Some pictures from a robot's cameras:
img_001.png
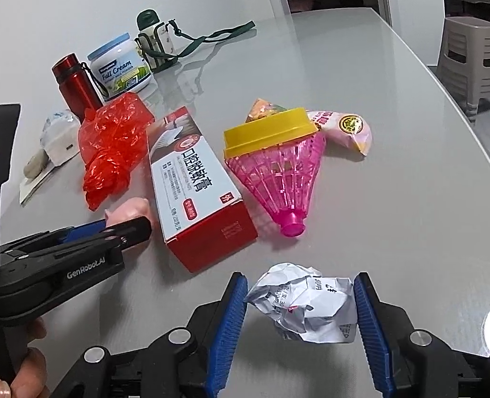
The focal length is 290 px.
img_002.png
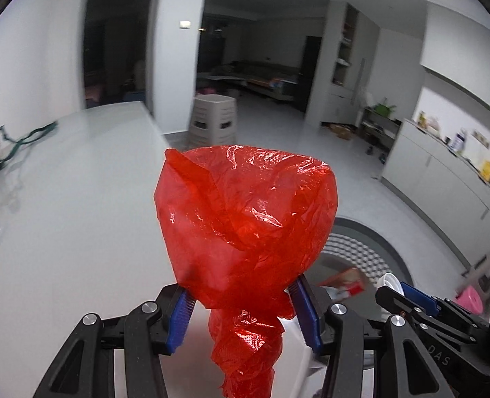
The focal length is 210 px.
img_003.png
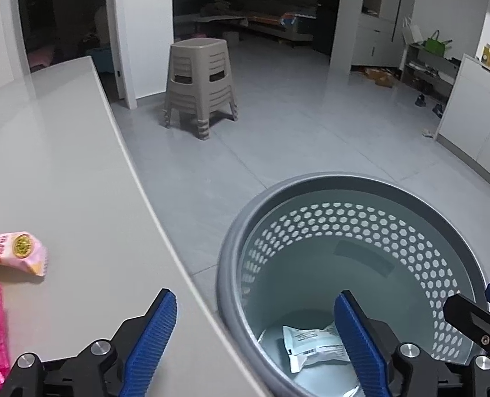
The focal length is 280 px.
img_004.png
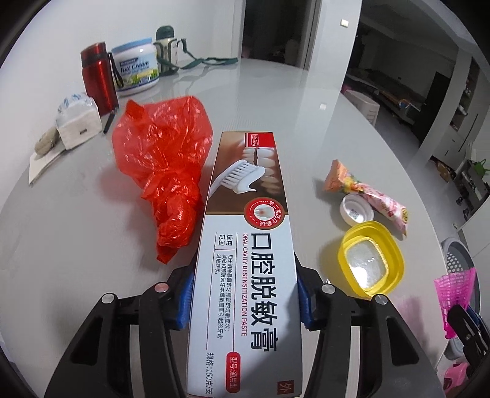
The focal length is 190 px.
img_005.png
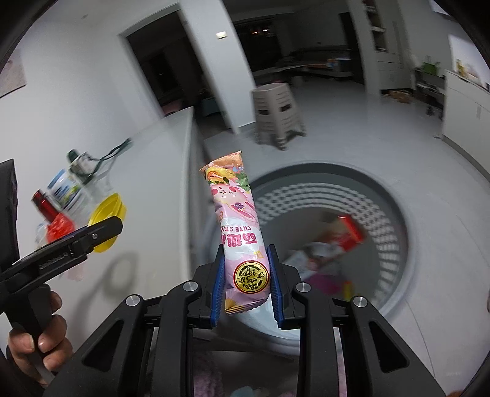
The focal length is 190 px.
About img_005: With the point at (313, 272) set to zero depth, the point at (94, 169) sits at 40.8 centimeters.
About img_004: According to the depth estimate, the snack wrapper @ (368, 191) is 17.5 centimeters from the camera.
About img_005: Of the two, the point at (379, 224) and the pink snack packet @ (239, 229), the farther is the point at (379, 224).
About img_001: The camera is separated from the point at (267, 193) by 17.9 centimeters.
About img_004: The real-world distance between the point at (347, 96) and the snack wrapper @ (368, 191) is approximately 161.5 centimeters.
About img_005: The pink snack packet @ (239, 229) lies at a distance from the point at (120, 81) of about 243.4 centimeters.
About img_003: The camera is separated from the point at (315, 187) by 29.4 centimeters.
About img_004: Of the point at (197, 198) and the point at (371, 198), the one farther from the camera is the point at (371, 198).
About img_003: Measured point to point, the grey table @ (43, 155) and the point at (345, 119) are 213.1 centimeters apart.
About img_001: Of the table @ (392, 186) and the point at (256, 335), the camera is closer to the point at (256, 335).
